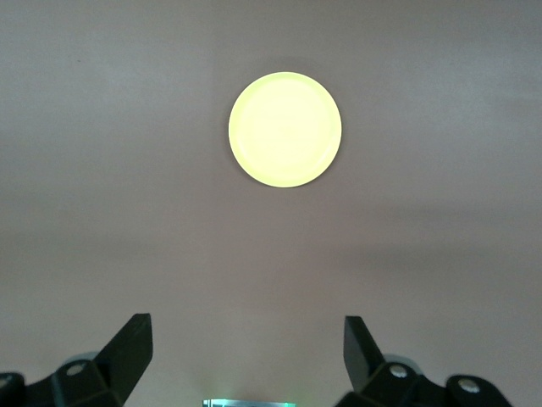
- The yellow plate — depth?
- 54.3 cm
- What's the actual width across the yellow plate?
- 18.4 cm
